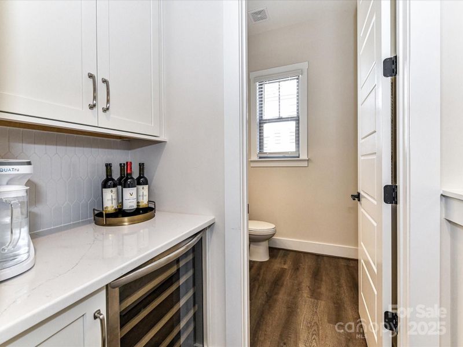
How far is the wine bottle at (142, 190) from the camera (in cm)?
129.0
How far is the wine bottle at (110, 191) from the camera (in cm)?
116.7
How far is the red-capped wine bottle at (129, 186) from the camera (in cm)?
119.3
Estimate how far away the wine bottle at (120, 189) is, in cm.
128.5
